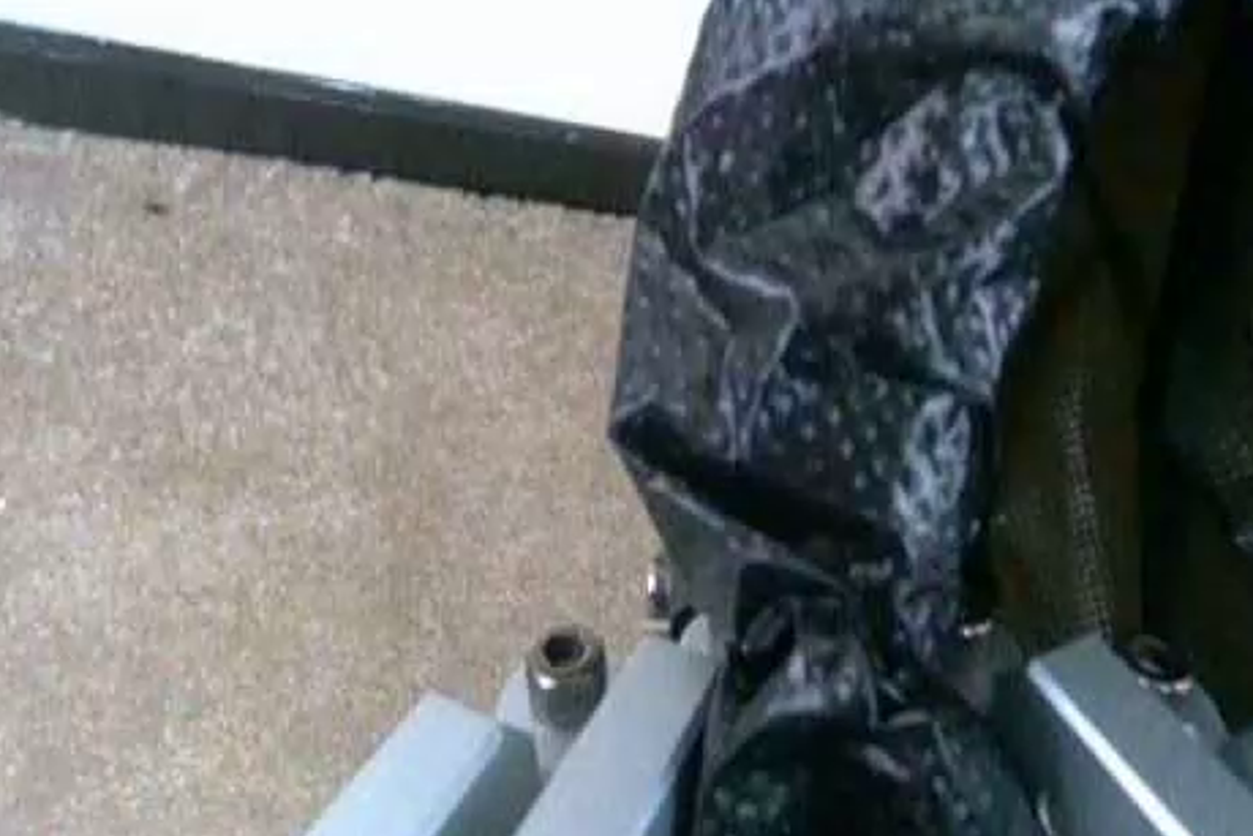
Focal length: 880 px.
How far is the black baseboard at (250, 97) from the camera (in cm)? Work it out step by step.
Physical size ≈ 4.1 cm
Edge pixels: (241, 150), (255, 69)
Size in the image = √((255 - 241)² + (150 - 69)²) = 82 px
Depth = focal length × physical size / size in the image = 880 × 4.1 / 82 = 44.0 cm
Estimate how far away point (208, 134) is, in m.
0.463
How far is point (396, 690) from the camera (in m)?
0.420
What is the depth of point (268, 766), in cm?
38.9
